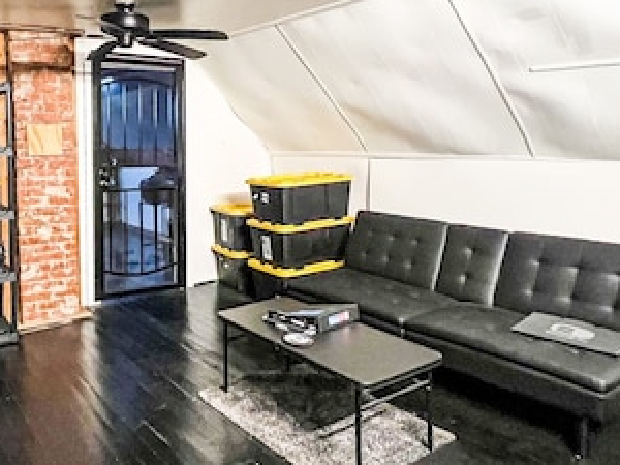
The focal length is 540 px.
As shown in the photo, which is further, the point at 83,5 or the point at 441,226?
the point at 441,226

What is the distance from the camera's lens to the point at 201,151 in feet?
16.2

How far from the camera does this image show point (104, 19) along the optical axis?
2.71 metres

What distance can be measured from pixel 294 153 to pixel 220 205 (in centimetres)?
89

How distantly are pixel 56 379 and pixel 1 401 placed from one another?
37 cm

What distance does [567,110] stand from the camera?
3377 mm

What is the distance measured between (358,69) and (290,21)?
58 cm

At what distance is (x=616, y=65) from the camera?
9.85ft

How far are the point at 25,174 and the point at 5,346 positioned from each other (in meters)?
1.23

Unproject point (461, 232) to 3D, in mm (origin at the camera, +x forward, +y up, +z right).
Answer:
(3985, 30, 929)

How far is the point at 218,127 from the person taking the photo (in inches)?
199

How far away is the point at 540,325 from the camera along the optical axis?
323cm

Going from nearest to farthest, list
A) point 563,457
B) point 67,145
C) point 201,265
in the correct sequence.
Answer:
1. point 563,457
2. point 67,145
3. point 201,265

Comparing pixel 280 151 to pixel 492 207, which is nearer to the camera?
pixel 492 207

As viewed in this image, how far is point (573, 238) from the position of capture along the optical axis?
362 centimetres

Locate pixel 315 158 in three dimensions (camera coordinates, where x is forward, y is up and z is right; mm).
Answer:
(5099, 709, -11)

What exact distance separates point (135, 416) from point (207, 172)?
2.77 meters

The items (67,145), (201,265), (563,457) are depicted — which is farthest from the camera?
(201,265)

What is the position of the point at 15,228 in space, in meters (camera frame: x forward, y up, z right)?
(3.42, 0.02, -2.08)

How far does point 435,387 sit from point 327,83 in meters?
2.18

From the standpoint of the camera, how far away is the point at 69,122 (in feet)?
12.4

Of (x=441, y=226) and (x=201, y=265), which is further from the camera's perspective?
(x=201, y=265)

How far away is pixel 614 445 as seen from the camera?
9.78 ft
